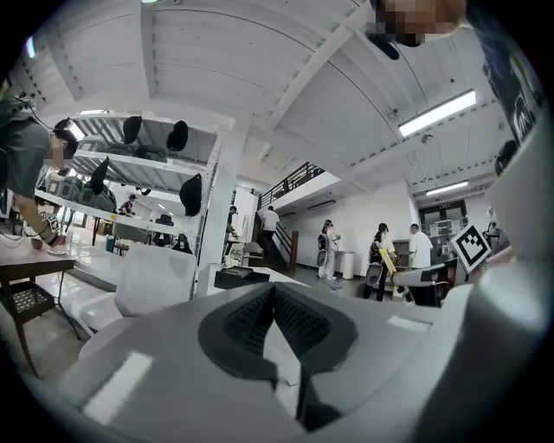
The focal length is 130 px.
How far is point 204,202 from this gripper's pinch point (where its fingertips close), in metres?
0.894

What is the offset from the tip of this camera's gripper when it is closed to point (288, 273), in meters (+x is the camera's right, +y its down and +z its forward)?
(0.390, 1.494, 3.447)

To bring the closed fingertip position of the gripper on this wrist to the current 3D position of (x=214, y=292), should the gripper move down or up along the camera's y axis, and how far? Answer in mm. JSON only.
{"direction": "down", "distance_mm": 279}

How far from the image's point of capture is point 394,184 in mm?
2733

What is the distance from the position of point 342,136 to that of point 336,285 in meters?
3.014

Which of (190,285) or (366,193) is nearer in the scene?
(190,285)

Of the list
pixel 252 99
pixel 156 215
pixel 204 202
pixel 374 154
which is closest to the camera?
pixel 204 202

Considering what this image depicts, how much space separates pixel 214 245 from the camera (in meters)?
1.211

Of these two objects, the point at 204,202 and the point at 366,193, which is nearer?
the point at 204,202

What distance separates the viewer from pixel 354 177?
9.364 ft

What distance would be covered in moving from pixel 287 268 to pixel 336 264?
155.9cm

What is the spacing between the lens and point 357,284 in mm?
2561

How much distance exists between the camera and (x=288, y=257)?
460.5cm

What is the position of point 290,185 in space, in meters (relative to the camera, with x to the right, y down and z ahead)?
(0.631, -1.392, 5.141)

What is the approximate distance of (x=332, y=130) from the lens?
1.838 metres

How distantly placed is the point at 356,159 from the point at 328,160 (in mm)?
692

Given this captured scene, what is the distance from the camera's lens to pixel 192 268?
0.639m

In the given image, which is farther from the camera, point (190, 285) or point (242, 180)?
point (242, 180)

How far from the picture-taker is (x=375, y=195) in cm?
317.6

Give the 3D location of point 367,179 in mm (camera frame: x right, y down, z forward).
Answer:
(2443, -1068, 2936)

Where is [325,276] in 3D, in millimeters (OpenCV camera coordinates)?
(1358, 1532, 3233)

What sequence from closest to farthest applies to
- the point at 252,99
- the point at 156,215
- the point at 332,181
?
the point at 252,99
the point at 332,181
the point at 156,215

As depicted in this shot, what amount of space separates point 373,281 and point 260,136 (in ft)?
11.316

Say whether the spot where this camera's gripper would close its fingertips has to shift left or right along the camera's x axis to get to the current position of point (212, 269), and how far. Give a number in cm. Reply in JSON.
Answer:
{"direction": "left", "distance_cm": 49.3}

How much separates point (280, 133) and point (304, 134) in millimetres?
458

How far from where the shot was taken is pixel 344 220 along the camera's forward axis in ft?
12.809

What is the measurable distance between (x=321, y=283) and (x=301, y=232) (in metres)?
2.709
